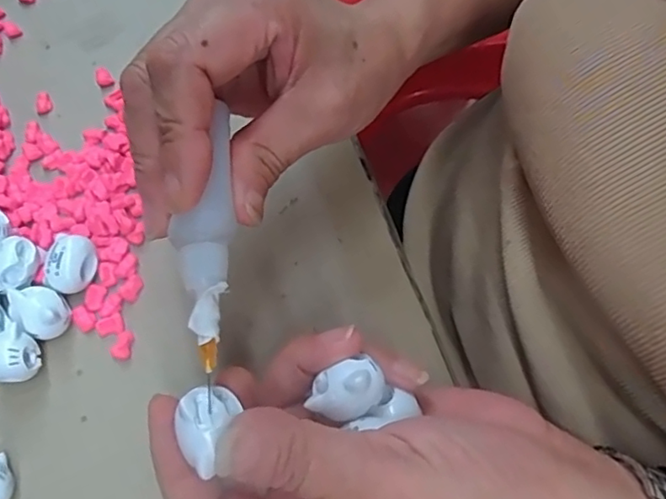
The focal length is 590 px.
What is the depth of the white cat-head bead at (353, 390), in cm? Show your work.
Edges: (308, 411), (383, 372)
True span ~ 2.9 cm
Span in the image = sqrt((383 - 308)**2 + (411 - 372)**2) = 85 px
Distance = focal length * true span / span in the image = 590 * 2.9 / 85 = 20.1 cm
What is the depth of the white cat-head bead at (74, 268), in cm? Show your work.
Edges: (68, 234), (68, 295)
True span ~ 2.7 cm
Span in the image = 295 - 234 = 61 px
Distance = focal length * true span / span in the image = 590 * 2.7 / 61 = 26.1 cm
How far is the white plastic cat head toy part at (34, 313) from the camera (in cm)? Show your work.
Edges: (7, 312), (71, 312)
True span ~ 2.8 cm
Span in the image = 71 - 7 = 64 px
Distance = focal length * true span / span in the image = 590 * 2.8 / 64 = 25.8 cm
